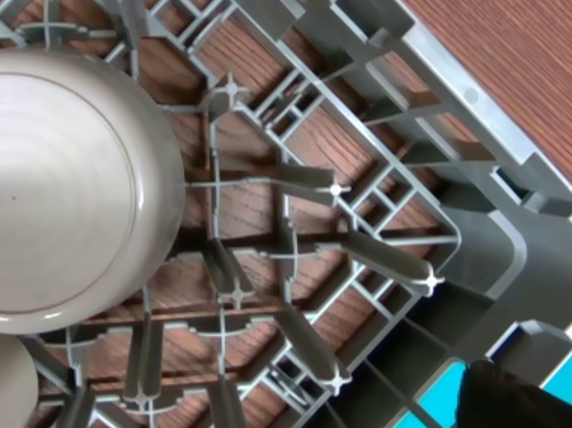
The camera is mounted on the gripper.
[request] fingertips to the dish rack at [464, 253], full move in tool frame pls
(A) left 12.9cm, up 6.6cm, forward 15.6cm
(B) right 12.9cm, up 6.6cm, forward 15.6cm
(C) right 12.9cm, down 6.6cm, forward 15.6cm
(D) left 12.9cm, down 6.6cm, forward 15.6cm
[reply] C
